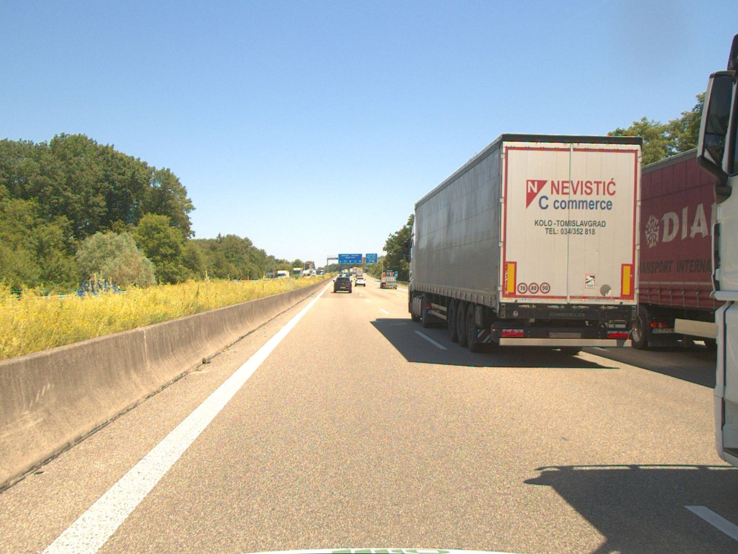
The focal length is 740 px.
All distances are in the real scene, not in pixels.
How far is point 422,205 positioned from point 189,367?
46.7ft

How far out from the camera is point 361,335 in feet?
71.3

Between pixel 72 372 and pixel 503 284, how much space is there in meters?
7.78

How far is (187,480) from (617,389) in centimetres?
751

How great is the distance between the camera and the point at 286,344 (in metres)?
18.5

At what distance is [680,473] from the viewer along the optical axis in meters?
6.29

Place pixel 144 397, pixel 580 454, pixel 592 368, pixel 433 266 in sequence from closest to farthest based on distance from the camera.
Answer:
pixel 580 454, pixel 144 397, pixel 592 368, pixel 433 266

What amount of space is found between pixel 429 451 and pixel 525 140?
6.58 metres

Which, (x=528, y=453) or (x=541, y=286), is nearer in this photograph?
(x=528, y=453)

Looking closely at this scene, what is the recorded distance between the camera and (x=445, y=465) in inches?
255

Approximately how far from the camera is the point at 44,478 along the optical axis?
5820 millimetres

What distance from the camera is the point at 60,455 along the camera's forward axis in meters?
6.34

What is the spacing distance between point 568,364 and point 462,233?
416 centimetres

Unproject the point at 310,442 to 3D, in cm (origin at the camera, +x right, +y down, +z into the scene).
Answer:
(-57, 155, 729)

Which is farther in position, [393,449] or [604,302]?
[604,302]

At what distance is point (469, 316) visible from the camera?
1690 cm

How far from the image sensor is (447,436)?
302 inches

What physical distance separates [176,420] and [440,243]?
13.6 m

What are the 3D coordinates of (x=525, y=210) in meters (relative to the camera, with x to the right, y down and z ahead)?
(2.54, -1.04, 12.18)

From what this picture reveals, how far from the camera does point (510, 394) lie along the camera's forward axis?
10680 mm

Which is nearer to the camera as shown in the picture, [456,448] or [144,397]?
[456,448]

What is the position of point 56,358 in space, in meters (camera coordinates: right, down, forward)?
(-2.93, 0.73, 6.94)

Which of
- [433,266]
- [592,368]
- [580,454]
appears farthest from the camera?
[433,266]
